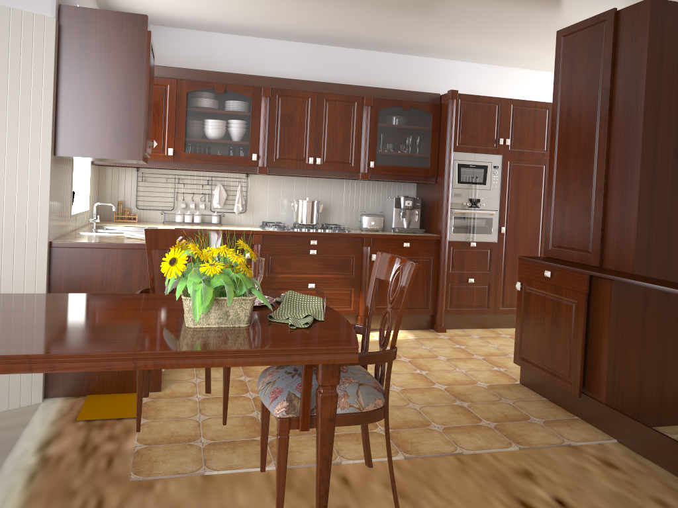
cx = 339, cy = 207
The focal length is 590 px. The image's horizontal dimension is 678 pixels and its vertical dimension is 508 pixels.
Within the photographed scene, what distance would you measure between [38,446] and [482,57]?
4570 mm

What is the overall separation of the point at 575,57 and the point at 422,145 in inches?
69.4

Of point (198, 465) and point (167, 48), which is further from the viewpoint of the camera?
point (167, 48)

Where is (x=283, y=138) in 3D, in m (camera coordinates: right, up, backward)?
(-0.45, 0.55, -4.70)

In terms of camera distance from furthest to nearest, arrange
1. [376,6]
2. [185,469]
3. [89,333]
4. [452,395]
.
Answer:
[376,6]
[452,395]
[185,469]
[89,333]

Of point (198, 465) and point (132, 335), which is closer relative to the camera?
point (132, 335)

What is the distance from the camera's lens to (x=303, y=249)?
4.66m

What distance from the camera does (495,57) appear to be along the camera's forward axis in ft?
17.7

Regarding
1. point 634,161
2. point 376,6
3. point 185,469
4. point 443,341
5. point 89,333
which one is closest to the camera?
point 89,333

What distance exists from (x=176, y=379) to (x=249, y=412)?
669 millimetres

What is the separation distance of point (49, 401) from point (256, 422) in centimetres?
110

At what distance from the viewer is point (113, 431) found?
2.68m

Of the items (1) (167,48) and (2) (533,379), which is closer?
(2) (533,379)

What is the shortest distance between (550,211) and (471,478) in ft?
5.87

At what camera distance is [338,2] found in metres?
4.04

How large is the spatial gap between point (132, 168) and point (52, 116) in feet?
6.24

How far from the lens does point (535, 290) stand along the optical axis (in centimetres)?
345

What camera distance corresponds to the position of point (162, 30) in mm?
4865

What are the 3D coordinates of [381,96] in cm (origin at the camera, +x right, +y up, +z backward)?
(36, 93, -493)

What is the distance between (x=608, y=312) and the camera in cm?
294

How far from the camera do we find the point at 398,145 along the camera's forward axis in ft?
16.3

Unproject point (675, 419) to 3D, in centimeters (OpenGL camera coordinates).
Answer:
(176, -111, -307)

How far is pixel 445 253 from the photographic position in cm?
491
